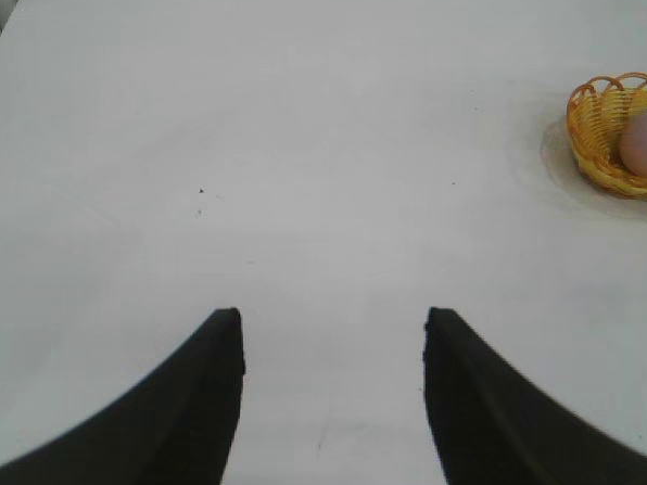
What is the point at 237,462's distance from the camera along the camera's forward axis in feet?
1.010

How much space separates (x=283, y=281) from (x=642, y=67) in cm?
40.1

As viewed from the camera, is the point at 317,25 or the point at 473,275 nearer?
the point at 473,275

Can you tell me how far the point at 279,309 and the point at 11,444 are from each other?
6.29 inches

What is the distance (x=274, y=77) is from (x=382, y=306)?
0.764 feet

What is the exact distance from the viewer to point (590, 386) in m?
0.339

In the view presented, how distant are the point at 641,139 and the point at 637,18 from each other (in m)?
0.236

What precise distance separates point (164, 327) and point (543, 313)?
0.790ft

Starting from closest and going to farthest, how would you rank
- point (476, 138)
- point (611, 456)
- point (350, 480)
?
point (611, 456) → point (350, 480) → point (476, 138)

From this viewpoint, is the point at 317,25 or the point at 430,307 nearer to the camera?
the point at 430,307

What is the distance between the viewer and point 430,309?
1.184 ft

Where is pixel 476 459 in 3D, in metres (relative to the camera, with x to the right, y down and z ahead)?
(0.024, 0.034, 0.089)

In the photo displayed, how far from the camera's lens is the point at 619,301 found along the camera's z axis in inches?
14.69

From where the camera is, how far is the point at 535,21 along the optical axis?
54.6 cm

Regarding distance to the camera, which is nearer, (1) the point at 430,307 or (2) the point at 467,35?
(1) the point at 430,307

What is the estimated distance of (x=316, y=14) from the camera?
53.5 centimetres

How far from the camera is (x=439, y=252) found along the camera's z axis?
0.388 metres

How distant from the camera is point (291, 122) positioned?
451mm

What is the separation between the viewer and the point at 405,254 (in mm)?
386

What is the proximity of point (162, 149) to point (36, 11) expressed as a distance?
21.8 cm

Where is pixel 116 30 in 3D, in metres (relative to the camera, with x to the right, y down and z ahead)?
(-0.186, -0.191, 0.505)

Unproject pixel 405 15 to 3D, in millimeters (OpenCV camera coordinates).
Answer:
(80, -222, 541)

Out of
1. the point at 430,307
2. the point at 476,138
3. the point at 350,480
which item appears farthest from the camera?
the point at 476,138
